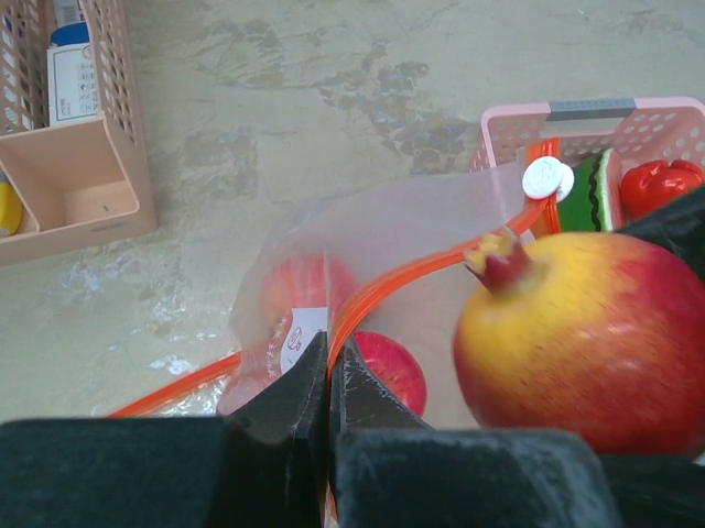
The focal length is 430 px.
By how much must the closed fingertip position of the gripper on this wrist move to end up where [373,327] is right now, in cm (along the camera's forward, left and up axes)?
(23.7, -2.2, -2.8)

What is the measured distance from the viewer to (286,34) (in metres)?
0.485

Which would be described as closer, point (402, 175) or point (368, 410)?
point (368, 410)

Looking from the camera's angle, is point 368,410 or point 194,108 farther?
point 194,108

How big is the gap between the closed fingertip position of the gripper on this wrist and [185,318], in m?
0.274

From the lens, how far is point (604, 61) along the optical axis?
49.7 cm

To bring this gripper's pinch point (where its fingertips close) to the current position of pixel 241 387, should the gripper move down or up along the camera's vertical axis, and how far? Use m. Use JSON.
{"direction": "down", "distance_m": 0.077}

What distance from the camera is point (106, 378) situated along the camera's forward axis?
1.182 ft

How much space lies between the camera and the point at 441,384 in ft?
1.223

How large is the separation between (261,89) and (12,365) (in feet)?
1.144

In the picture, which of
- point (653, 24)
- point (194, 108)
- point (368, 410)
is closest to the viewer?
point (368, 410)

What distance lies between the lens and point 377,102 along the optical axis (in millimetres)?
462

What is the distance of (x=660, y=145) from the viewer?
429 mm

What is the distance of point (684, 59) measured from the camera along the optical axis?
50.4 centimetres

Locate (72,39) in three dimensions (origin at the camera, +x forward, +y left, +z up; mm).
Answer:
(427, 288, 231)

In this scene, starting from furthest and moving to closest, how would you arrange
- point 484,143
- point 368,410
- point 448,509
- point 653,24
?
point 653,24, point 484,143, point 368,410, point 448,509

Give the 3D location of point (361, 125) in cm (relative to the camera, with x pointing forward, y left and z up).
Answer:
(45.1, -0.4, 15.0)

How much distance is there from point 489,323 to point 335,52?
450 mm

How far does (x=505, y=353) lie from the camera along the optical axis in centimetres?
11.1

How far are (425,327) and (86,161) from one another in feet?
1.101

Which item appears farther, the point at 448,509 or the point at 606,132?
the point at 606,132

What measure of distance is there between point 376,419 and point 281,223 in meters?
0.348

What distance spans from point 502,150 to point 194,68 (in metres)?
0.338

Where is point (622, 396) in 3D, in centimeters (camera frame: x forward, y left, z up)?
(9.6, -6.0, -2.9)

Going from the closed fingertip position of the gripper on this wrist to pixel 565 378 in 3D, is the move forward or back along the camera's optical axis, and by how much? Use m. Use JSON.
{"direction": "back", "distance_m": 0.047}

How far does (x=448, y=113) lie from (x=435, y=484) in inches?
18.74

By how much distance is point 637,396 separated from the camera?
0.096 meters
